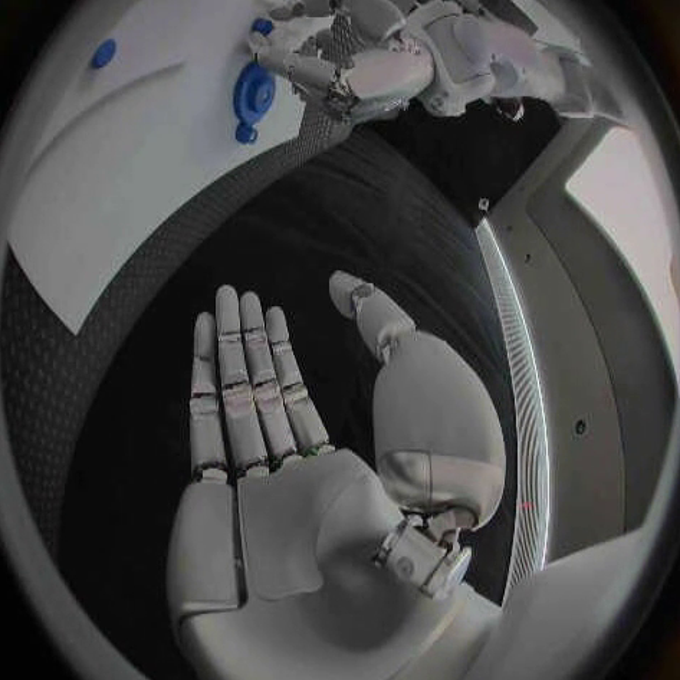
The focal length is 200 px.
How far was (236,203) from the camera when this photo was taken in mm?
250

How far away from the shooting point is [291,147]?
300 mm

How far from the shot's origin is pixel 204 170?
5.69 inches

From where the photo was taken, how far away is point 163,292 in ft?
0.59

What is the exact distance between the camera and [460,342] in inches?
32.93

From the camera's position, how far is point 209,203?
0.19 meters

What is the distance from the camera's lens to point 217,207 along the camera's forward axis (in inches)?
8.29

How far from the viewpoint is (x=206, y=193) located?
0.566ft
